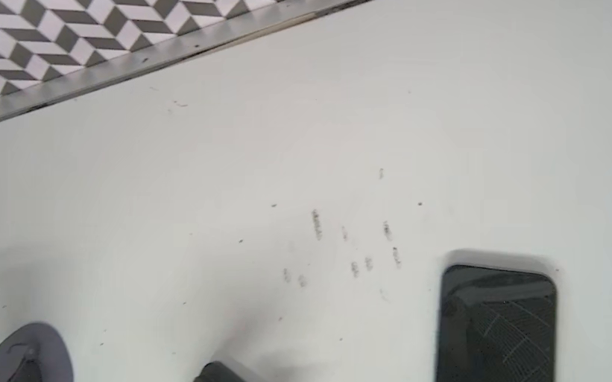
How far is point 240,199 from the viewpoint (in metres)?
0.39

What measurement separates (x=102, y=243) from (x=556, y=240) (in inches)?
13.57

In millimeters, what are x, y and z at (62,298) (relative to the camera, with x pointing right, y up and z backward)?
(-203, -85, -412)

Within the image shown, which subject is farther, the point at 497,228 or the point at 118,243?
the point at 118,243

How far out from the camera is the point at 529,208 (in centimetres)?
34.2

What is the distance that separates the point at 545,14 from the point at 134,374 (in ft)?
1.32

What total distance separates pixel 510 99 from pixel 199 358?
11.41 inches

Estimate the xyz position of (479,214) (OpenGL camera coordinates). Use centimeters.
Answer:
(12.0, -1.5, -34.8)

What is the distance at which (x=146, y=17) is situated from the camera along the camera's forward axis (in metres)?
0.42

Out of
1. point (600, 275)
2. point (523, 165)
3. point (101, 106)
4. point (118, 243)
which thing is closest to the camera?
point (600, 275)

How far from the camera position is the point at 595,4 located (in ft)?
1.19

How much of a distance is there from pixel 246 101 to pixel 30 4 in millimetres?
186

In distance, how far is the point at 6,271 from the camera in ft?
1.42

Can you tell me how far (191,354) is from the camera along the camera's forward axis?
37.5 cm

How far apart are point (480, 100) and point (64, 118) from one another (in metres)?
0.37

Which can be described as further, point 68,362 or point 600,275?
point 68,362

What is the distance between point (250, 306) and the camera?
0.37m

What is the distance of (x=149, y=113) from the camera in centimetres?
43.5

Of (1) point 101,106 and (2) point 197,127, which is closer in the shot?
(2) point 197,127

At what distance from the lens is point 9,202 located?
450 mm

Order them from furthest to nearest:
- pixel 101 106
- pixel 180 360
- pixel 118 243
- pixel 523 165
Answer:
pixel 101 106 > pixel 118 243 > pixel 180 360 > pixel 523 165

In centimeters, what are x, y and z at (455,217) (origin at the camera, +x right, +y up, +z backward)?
(10.4, -1.7, -35.2)

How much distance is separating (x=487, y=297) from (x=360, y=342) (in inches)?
3.48
